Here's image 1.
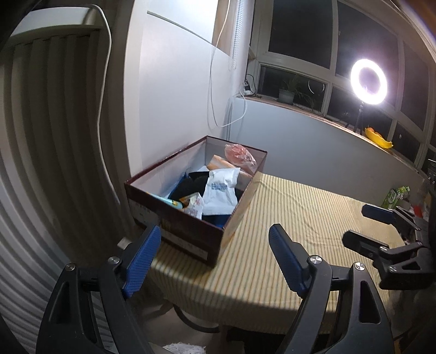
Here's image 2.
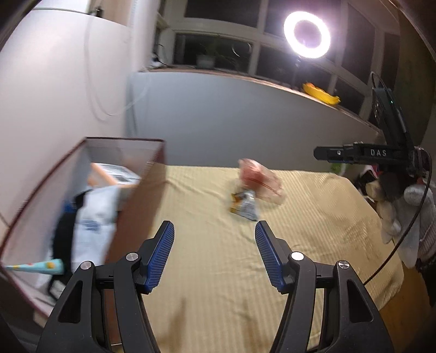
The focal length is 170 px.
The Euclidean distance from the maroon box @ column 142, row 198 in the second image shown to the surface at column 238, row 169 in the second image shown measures 0.264 metres.
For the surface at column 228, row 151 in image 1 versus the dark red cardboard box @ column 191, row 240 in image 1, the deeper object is the surface at column 228, row 151 in image 1.
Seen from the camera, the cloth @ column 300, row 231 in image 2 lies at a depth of 0.282 metres.
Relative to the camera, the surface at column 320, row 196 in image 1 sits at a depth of 0.454 metres.
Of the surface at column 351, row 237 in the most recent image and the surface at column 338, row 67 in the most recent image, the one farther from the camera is the surface at column 338, row 67 in the most recent image.
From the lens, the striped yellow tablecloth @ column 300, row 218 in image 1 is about 0.370 metres away.
